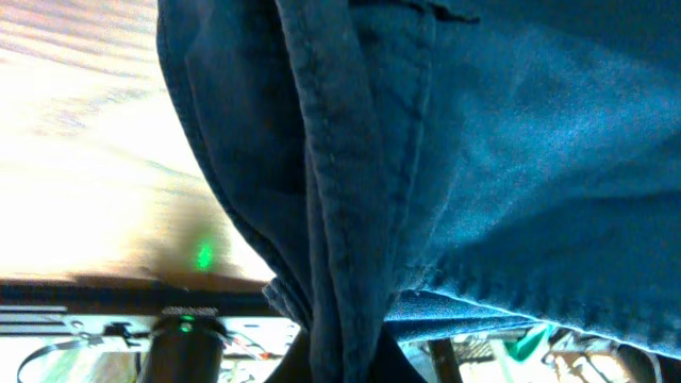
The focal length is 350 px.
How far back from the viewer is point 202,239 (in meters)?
0.28

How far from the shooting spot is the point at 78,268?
0.29 metres

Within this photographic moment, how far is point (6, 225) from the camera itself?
0.812 ft

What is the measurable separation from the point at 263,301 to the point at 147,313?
0.10 m

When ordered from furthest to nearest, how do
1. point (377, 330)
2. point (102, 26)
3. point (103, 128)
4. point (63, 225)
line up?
point (63, 225)
point (103, 128)
point (102, 26)
point (377, 330)

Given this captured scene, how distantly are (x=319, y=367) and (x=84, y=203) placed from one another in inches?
10.02

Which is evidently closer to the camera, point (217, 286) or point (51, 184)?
point (51, 184)

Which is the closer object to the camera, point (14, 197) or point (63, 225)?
point (14, 197)

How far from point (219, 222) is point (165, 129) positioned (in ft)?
0.28

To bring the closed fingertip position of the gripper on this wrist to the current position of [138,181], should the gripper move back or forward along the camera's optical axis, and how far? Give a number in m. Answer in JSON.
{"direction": "forward", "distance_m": 0.136}

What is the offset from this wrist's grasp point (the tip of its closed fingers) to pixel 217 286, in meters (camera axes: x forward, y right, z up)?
(0.224, -0.115, -0.054)

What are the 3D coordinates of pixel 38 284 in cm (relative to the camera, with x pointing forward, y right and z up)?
(29.7, -26.4, -8.0)

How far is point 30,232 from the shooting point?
25.5 centimetres

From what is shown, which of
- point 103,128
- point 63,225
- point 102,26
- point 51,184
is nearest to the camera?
point 102,26

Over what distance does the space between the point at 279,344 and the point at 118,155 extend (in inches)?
8.39

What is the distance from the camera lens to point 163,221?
0.26 metres

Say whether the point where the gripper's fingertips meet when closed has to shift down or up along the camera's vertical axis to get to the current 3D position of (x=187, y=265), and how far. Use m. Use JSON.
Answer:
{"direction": "down", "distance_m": 0.029}

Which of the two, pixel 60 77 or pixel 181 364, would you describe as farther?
pixel 181 364

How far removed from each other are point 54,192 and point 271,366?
9.58 inches

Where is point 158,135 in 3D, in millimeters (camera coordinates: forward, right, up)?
(209, -112, 34)

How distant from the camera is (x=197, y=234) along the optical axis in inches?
10.67

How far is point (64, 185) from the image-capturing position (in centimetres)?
22.8

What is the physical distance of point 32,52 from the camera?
6.74 inches

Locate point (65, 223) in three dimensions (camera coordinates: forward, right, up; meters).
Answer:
(0.252, -0.205, -0.023)

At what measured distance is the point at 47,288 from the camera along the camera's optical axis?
29.8 centimetres

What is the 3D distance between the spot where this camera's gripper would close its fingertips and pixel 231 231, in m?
0.20

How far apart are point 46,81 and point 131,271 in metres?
0.17
